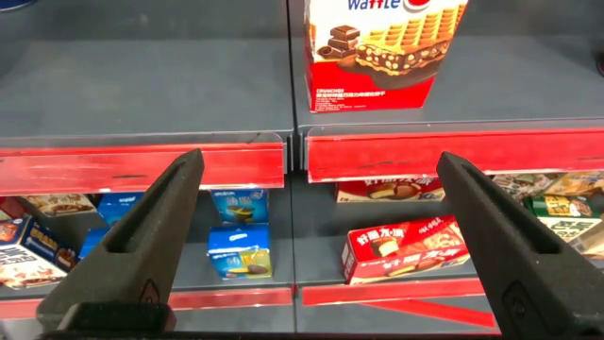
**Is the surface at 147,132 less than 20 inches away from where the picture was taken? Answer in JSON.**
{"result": true}

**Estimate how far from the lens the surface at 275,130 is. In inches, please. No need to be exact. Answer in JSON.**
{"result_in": 9}

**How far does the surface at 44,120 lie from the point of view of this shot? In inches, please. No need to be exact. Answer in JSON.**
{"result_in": 10}

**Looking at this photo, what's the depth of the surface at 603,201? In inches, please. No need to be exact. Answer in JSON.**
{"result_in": 19}

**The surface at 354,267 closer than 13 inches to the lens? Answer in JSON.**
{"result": false}

